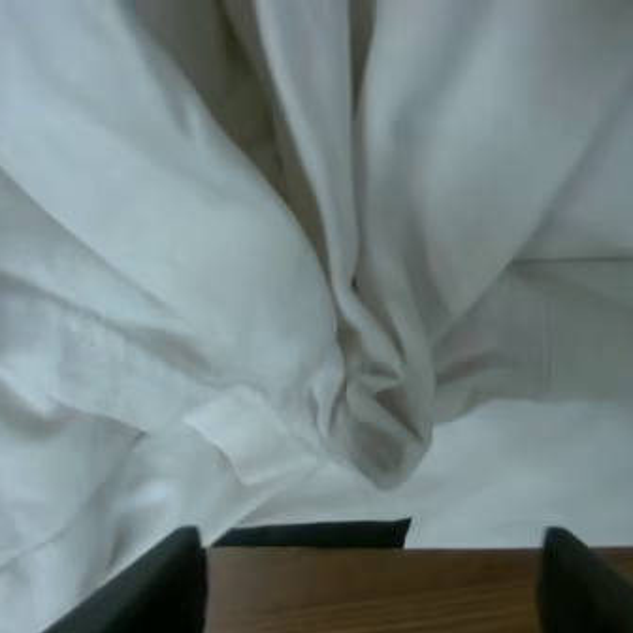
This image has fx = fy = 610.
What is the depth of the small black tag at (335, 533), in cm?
21.4
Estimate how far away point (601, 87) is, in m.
0.152
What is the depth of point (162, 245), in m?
0.138
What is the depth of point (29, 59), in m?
0.120
